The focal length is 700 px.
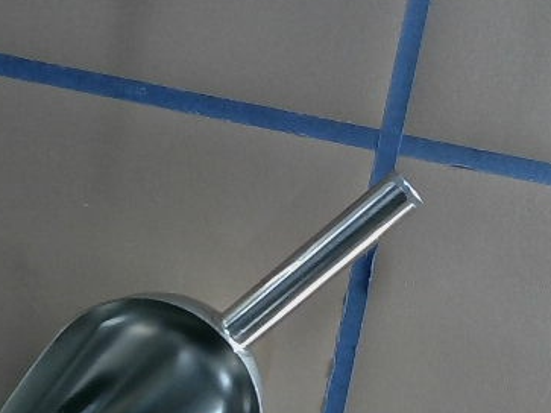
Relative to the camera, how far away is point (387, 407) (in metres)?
0.33

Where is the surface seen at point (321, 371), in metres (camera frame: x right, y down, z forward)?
(0.022, 0.079, 0.330)

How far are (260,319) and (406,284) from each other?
0.08m

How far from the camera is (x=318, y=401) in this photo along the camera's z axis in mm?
329

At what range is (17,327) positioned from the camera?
13.10 inches

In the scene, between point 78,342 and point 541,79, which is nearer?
point 78,342

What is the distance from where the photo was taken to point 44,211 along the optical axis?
333mm

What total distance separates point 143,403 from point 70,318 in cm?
6.3

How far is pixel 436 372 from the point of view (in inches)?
12.93

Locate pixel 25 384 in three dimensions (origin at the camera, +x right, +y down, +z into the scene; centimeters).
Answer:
(-10.7, 7.7, 30.0)

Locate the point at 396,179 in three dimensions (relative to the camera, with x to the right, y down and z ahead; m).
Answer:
(0.047, -0.010, 0.274)

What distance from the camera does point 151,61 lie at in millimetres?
333

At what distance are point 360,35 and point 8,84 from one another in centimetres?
16.5

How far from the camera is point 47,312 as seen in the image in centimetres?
33.3

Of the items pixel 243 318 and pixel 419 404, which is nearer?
pixel 243 318

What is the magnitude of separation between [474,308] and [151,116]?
6.98 inches

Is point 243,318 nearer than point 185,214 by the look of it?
Yes

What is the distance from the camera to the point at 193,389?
0.29m

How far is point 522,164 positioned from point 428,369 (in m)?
0.11

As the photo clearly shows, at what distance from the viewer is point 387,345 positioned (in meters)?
0.33

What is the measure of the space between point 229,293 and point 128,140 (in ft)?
0.28
